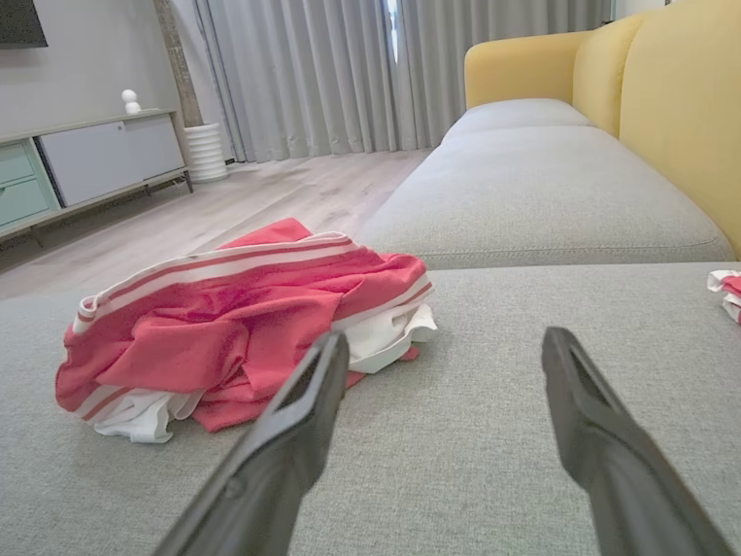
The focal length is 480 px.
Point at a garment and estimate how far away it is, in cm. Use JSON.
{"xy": [189, 339], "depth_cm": 26.6}
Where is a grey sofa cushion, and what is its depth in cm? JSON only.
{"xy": [530, 196], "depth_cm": 74.3}
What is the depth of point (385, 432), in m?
0.265
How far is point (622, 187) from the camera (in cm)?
77.6
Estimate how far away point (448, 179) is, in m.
0.904
